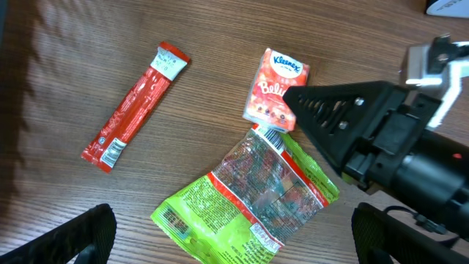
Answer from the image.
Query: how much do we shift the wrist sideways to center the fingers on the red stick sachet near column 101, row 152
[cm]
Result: left 14.2
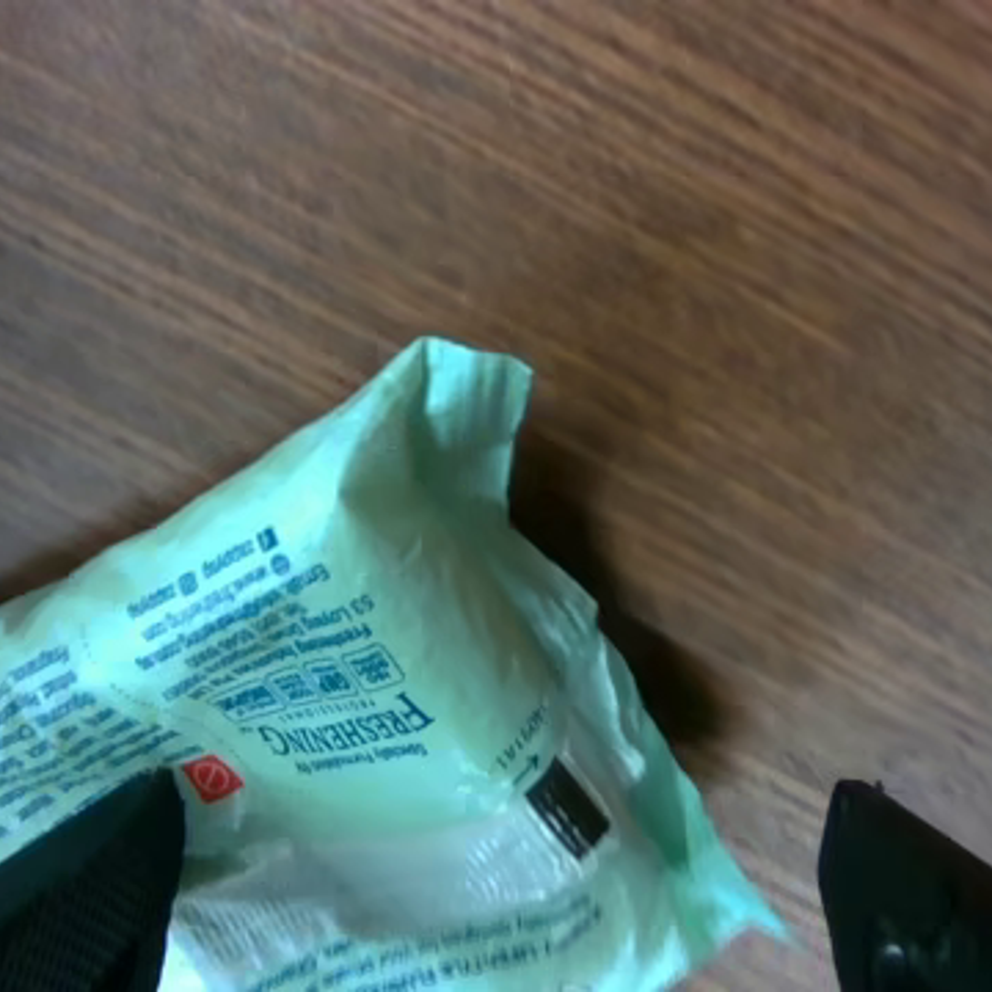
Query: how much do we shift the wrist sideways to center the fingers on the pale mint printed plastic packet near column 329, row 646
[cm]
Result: left 1.4
